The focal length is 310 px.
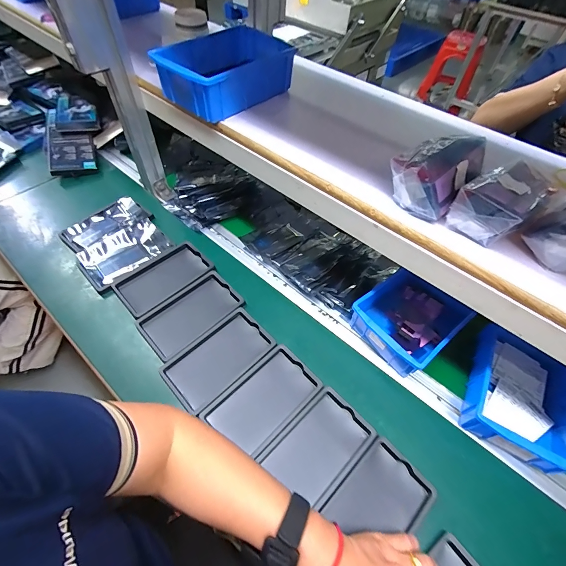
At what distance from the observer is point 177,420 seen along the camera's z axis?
33.7 centimetres

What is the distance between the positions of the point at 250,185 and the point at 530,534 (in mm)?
699

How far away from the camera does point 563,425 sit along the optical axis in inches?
16.92

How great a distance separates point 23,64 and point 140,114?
61.4 cm

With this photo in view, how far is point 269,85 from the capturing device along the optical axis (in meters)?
0.492

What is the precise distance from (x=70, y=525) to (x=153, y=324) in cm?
32.3

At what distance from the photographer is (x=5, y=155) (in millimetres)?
745

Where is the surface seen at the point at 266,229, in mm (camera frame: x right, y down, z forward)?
(-34, -112, 655)

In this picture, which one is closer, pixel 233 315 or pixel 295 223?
pixel 233 315

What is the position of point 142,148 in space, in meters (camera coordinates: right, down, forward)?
(-0.299, -0.287, 0.667)

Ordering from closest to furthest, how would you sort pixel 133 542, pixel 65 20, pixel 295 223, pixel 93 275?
pixel 133 542
pixel 65 20
pixel 93 275
pixel 295 223

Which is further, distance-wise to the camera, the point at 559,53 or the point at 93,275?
the point at 559,53

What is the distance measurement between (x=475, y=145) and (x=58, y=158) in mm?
821

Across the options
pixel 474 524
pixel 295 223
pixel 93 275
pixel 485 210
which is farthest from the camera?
pixel 295 223

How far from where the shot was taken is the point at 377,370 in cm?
49.9

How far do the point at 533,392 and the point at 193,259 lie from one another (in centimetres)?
60.0

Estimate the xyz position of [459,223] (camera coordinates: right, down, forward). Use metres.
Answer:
(0.193, -0.065, 0.342)

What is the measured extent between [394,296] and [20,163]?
867mm

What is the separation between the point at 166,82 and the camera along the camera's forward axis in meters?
0.474

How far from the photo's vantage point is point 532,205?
12.51 inches

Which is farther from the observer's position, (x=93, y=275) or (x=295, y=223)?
(x=295, y=223)

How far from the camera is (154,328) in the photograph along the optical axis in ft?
1.680

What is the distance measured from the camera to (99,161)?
752mm
